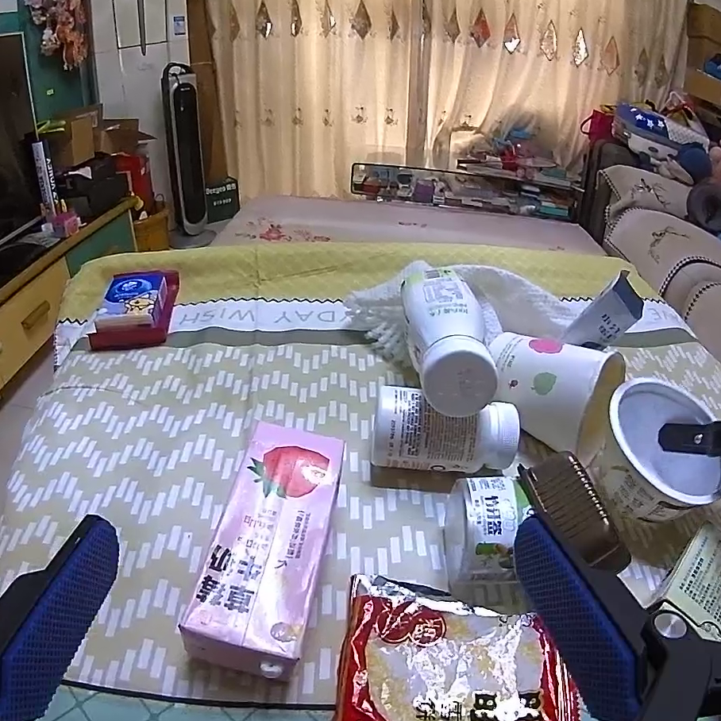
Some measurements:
Q: Which would a tape measure from the camera show a bigger reading for, the apple-print paper cup or the red snack wrapper?
A: the apple-print paper cup
Q: Suppose a camera move to centre the apple-print paper cup is too small. Which side of centre will the apple-print paper cup still be on, left or right?
A: right
